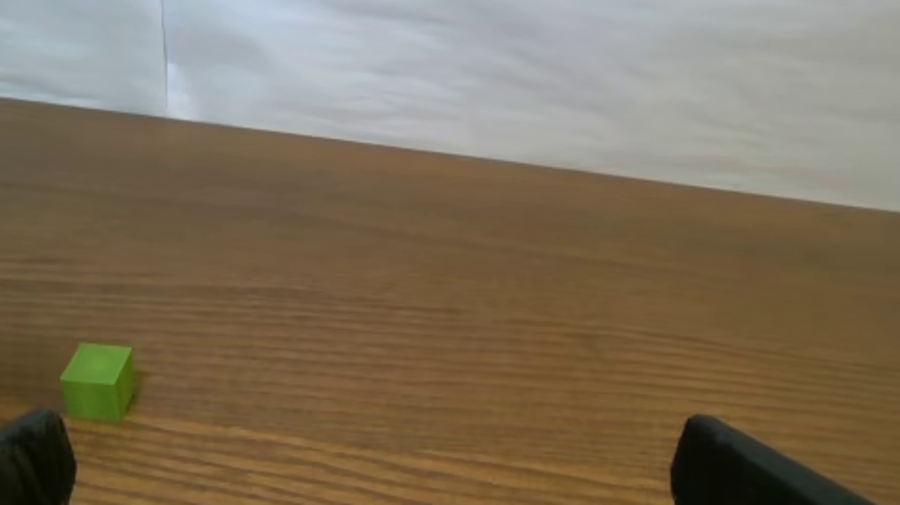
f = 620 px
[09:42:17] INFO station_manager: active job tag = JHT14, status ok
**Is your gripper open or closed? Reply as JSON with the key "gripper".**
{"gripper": "open"}

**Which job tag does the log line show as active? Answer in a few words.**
JHT14

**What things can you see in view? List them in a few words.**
green cube, brown wooden surface, white backdrop, black gripper fingers

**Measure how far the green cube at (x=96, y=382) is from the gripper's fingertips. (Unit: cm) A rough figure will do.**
Around 24 cm

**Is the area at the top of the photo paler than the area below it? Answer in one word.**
Yes

